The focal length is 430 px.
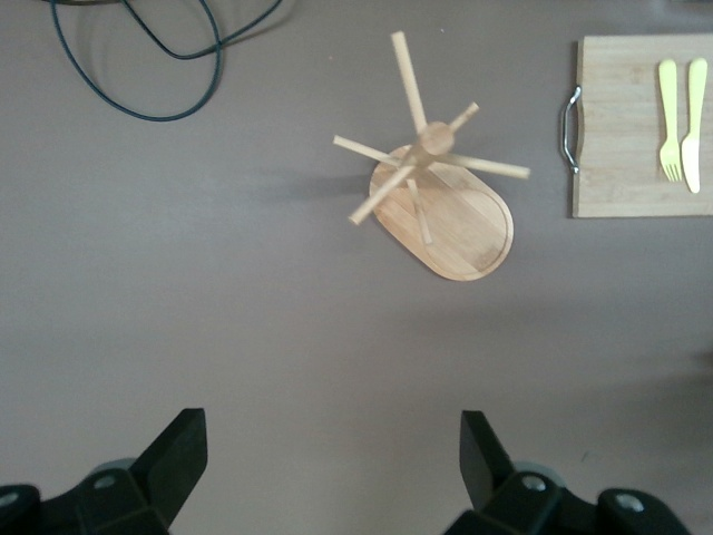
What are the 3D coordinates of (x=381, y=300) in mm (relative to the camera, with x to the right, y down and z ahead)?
(31, 40, 617)

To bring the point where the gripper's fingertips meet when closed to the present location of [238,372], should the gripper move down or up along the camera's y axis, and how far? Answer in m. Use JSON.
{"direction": "down", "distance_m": 0.084}

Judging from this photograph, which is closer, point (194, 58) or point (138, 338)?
point (194, 58)

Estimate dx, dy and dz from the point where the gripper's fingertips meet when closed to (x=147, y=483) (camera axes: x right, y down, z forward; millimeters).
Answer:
(-46, -6, -51)

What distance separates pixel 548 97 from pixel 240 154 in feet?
1.42

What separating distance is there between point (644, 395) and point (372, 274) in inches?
17.43

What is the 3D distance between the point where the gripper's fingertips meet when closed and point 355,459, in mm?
526

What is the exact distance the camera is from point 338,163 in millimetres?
597

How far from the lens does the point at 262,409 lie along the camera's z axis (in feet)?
2.08

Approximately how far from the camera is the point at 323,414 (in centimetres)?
63.5

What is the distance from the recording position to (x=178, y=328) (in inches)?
24.35

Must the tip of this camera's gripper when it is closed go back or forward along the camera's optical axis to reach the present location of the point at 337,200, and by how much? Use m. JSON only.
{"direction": "forward", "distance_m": 0.438}

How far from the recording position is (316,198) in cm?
60.1

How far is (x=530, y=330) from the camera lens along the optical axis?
2.047ft

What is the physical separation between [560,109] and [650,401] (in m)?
0.45

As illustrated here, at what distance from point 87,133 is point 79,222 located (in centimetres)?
12.3

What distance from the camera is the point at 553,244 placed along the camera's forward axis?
2.005ft

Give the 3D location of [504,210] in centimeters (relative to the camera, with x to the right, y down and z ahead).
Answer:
(19.9, -8.6, 59.7)

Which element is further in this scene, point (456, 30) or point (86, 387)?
point (86, 387)

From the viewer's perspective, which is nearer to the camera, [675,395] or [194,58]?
[194,58]

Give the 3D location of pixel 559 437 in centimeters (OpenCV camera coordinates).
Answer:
(29.9, 24.7, 64.1)

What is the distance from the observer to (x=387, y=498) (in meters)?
0.65

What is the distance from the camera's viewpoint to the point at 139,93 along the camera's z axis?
584 millimetres

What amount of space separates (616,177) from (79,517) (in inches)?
26.28

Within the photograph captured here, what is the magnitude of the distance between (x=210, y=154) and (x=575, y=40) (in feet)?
1.71
